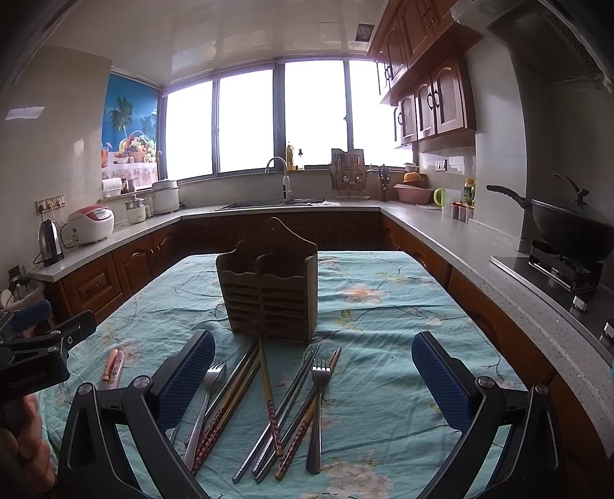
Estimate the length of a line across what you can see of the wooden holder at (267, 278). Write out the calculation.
Actual size ≈ 18.5 cm
Opposite edges: (266, 220), (266, 334)
Size in pixels = 334 − 220 = 114 px
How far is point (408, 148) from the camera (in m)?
1.93
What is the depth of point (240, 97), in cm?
183.5
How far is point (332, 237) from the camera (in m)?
1.53
